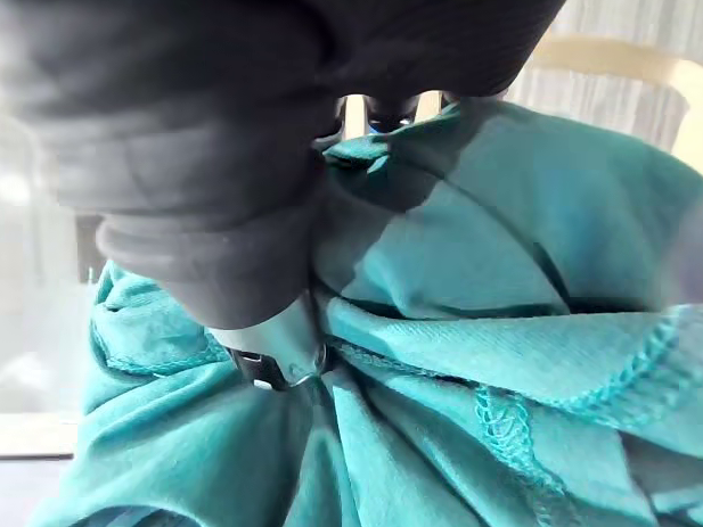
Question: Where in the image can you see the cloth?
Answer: [465, 283]

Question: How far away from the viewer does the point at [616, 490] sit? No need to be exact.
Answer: Close to 6 cm.

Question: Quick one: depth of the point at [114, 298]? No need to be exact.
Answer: About 11 cm from the camera.

